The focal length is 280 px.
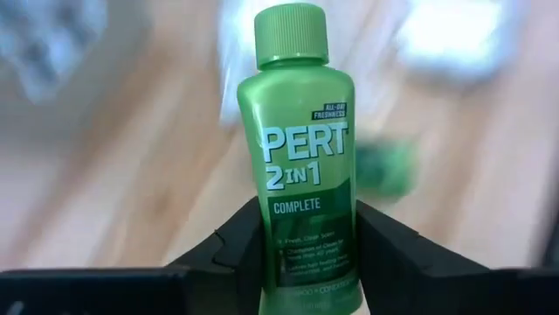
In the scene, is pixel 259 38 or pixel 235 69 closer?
pixel 259 38

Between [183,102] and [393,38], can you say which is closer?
[183,102]

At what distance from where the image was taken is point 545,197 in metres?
0.219

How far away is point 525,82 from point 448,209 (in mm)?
132

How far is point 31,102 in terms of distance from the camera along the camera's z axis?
0.573 feet

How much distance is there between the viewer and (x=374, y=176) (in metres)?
0.203

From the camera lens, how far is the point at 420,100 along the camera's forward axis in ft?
0.714

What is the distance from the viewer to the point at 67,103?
0.179 m

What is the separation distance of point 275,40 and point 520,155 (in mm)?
241

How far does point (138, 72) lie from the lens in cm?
19.1

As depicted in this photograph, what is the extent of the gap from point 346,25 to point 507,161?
0.165 metres

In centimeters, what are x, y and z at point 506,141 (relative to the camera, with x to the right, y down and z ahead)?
(17.8, -1.5, 22.2)

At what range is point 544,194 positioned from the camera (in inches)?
8.64

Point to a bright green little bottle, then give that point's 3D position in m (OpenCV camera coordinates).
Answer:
[297,139], at (0.004, -0.006, 0.077)

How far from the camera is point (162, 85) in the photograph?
192 mm

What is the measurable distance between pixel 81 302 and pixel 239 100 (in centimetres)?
6.1

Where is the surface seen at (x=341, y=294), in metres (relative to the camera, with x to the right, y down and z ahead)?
(0.018, 0.040, 0.084)

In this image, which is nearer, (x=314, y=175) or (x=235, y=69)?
(x=314, y=175)
